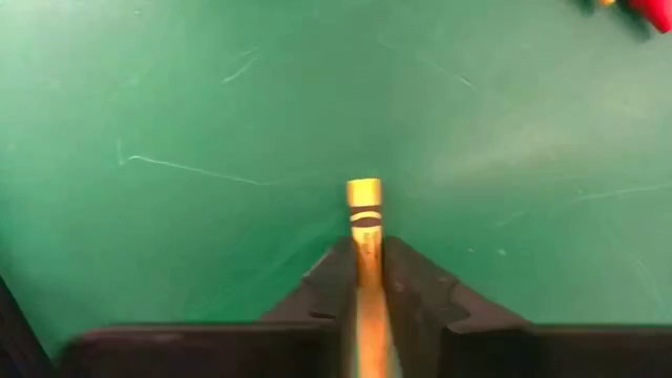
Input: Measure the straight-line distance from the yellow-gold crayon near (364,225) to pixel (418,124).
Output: 3.3cm
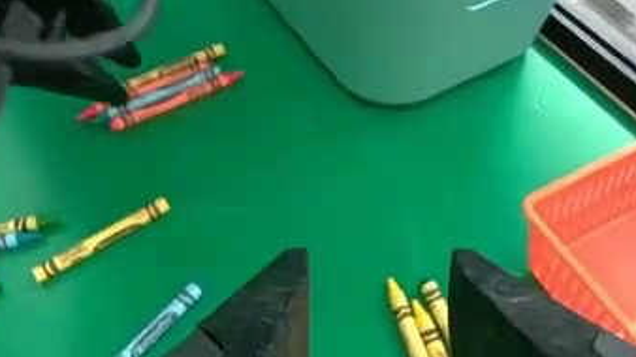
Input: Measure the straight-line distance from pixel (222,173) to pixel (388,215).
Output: 10.1cm
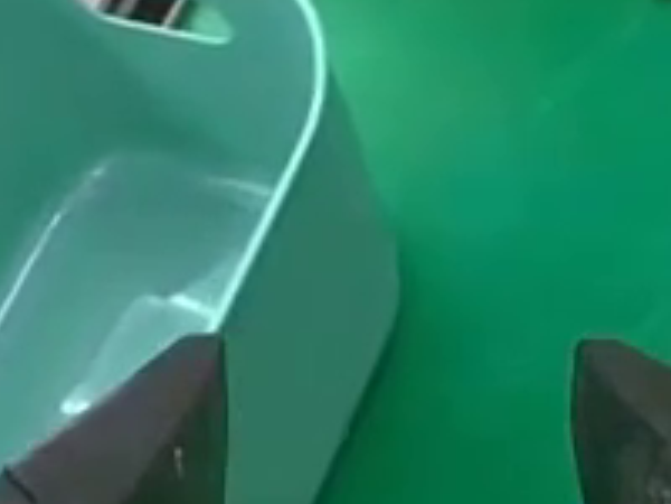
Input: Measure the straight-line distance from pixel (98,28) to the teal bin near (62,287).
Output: 10.3cm
